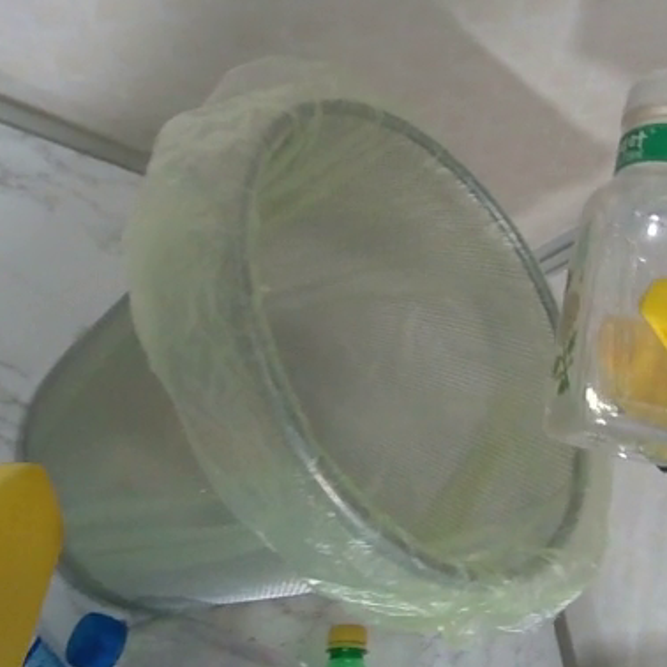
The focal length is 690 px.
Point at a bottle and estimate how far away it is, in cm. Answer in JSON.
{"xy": [655, 223], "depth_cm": 26.4}
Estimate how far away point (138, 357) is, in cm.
33.2
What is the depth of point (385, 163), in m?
0.429
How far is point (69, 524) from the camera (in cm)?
39.9
